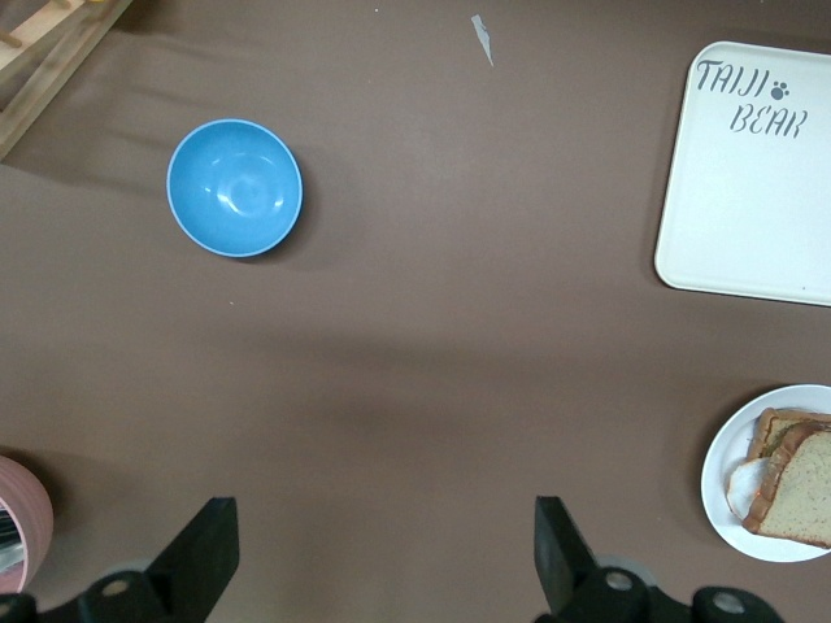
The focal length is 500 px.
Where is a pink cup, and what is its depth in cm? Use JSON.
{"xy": [24, 496], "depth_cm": 53.9}
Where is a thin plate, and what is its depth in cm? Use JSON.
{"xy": [745, 223], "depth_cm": 56.6}
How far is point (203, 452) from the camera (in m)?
0.60
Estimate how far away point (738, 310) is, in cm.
58.5
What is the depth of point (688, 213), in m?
0.56
